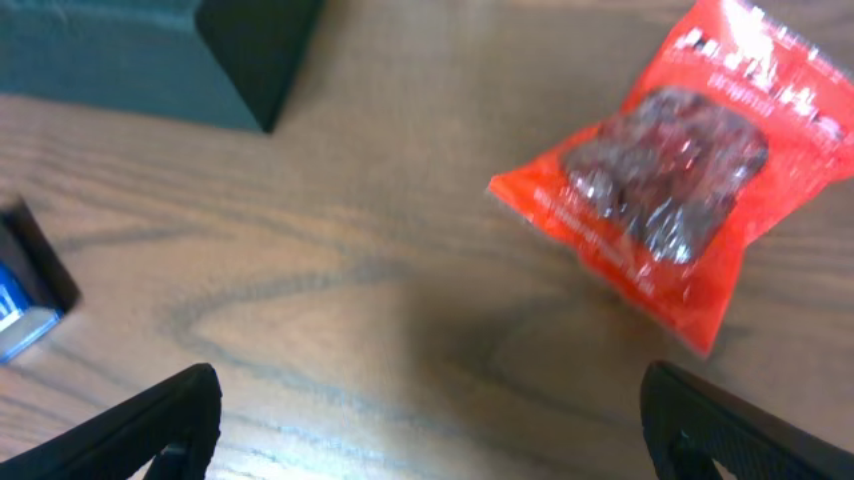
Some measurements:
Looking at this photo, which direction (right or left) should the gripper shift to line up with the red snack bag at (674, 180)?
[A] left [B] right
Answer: B
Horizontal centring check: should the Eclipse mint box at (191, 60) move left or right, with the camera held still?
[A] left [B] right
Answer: B
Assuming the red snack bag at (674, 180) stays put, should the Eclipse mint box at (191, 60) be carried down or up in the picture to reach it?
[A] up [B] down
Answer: B
